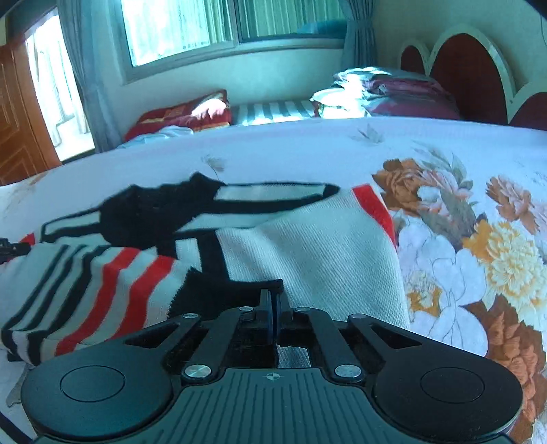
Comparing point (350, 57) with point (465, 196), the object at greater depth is point (350, 57).
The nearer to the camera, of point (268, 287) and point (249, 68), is point (268, 287).
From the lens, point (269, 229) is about twenty-one centimetres away.
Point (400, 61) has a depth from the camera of one hundred thirty-five centimetres.
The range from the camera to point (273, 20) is one hundred forty centimetres.
